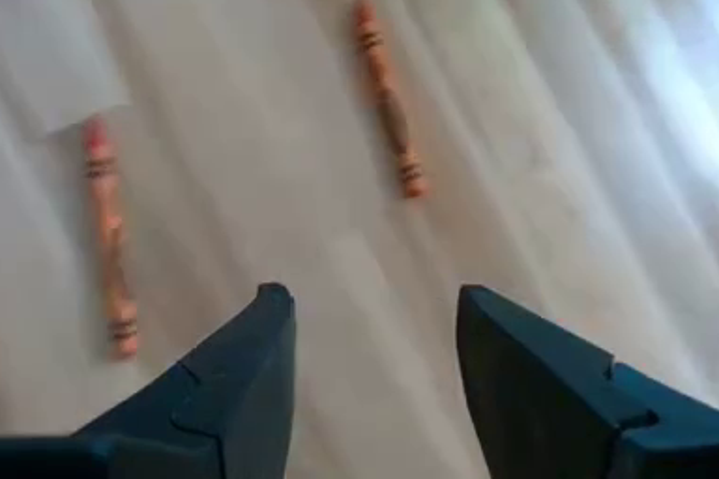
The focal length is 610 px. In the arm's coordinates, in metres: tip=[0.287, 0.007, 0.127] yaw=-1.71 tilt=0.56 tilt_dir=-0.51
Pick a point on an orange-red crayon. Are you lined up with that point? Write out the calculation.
Orange-red crayon: pixel (414, 180)
Where the gripper would land: (275, 306)
Gap right in the picture ~ 0.060 m
Gap up in the picture ~ 0.055 m
Picture right, in the arm's axes = (cos(yaw), sin(yaw)) = (cos(-1.71), sin(-1.71)) = (-0.139, -0.990)
Picture up, in the arm's axes = (-sin(yaw), cos(yaw)) = (0.990, -0.139)
Move = gap right * picture right + gap up * picture up = 0.060 * (-0.139, -0.990) + 0.055 * (0.990, -0.139) = (0.046, -0.067) m
Target = tip + move = (0.287, 0.007) + (0.046, -0.067) = (0.333, -0.060) m
Length of the move = sqrt(0.046**2 + (-0.067)**2) = 0.081 m
Lined up (within 0.02 m)? 0.081 >= 0.02, so no
